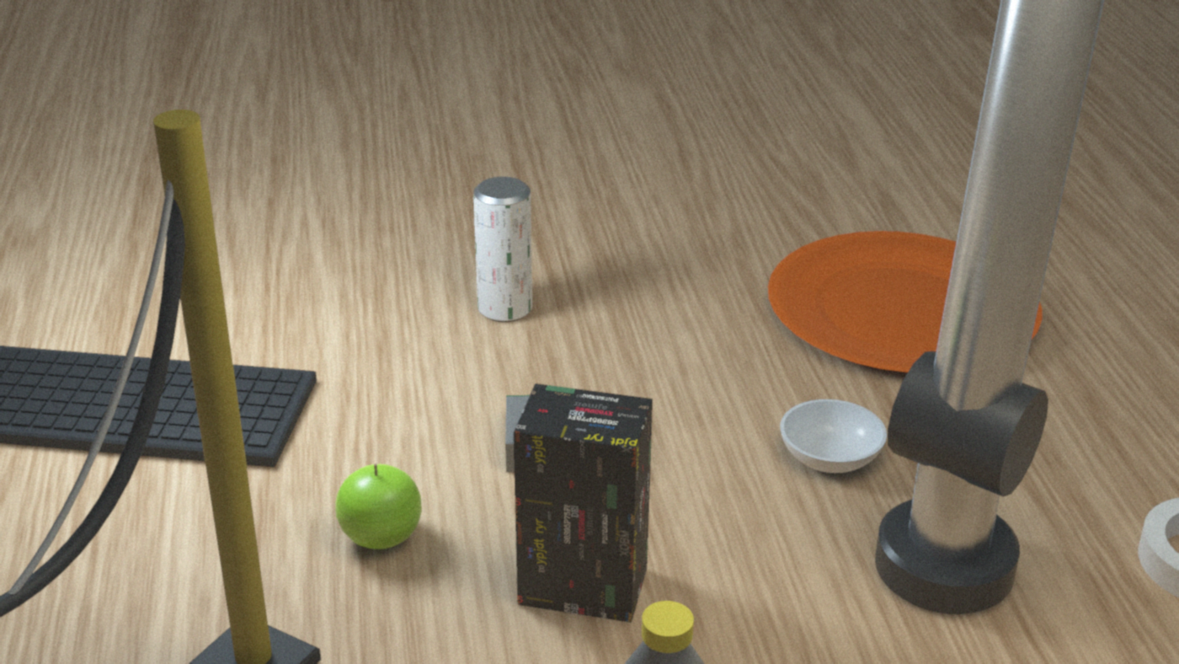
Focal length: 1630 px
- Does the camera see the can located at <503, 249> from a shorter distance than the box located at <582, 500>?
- No
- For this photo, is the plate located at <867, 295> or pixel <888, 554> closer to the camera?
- Pixel <888, 554>
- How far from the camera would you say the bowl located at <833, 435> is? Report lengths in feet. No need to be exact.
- 5 ft
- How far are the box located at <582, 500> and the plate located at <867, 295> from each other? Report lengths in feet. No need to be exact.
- 2 ft
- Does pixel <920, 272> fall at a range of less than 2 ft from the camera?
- No
